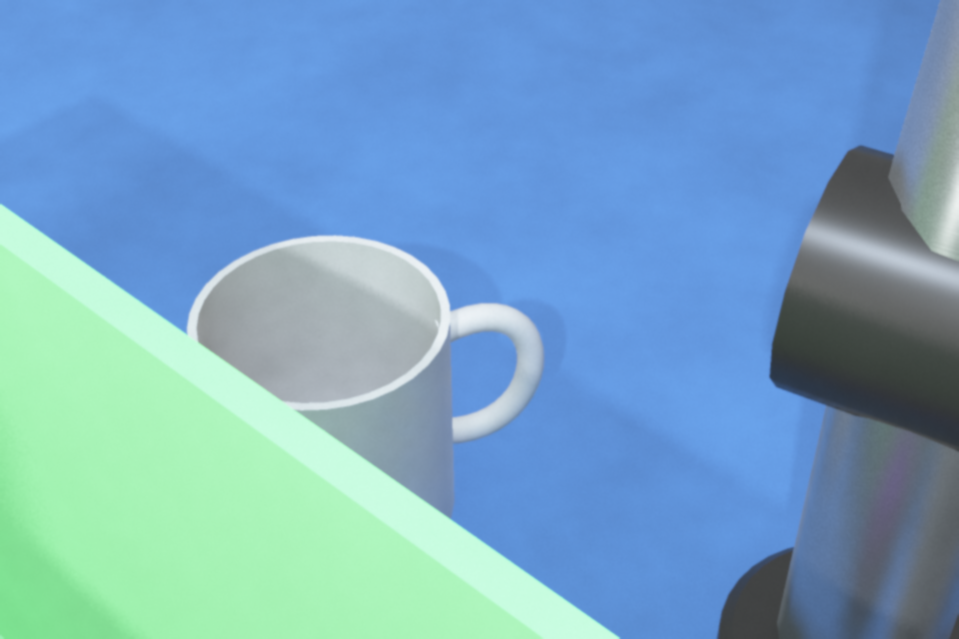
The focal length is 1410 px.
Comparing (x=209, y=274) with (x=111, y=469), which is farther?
(x=209, y=274)

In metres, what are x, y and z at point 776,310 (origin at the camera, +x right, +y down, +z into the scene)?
(0.129, -0.004, 0.611)

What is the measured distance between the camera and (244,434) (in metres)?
0.259

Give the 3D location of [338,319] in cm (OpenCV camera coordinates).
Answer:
(-5.3, 0.0, 52.7)

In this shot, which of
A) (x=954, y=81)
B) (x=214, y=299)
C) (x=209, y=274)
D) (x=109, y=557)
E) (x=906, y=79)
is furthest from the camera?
(x=906, y=79)

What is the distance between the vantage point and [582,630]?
222 mm

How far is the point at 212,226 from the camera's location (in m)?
0.657

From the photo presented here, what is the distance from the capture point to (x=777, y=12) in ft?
2.633

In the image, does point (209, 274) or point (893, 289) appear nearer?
point (893, 289)

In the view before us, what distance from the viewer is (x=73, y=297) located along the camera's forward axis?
0.282m

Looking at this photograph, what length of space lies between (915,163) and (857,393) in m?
0.057

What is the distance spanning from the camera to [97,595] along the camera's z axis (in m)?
0.378

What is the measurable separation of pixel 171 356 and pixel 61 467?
91 mm

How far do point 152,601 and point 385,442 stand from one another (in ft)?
0.409

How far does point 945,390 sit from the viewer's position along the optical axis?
0.325 metres

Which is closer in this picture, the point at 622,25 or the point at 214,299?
the point at 214,299

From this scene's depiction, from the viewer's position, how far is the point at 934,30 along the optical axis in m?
0.322

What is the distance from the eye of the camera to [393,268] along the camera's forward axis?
50.1 cm

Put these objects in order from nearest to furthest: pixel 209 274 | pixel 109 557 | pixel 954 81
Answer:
pixel 954 81 → pixel 109 557 → pixel 209 274

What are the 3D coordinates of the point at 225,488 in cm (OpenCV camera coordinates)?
(-5.0, 3.3, 27.9)

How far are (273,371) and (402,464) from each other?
8.7 centimetres

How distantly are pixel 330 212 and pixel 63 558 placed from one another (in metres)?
0.308

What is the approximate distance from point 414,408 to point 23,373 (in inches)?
6.18
